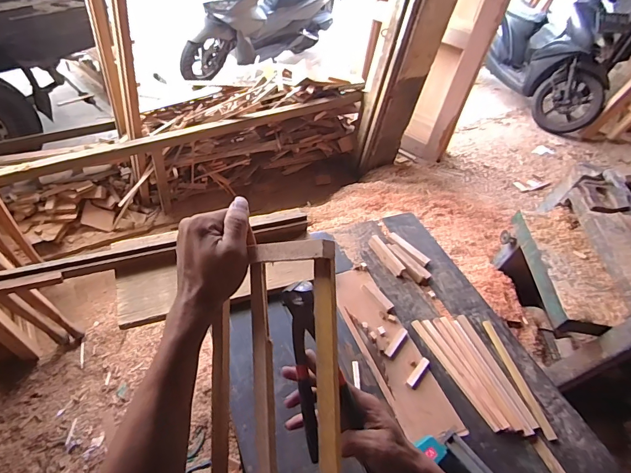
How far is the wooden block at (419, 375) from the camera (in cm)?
86.9
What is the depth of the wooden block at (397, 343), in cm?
91.2
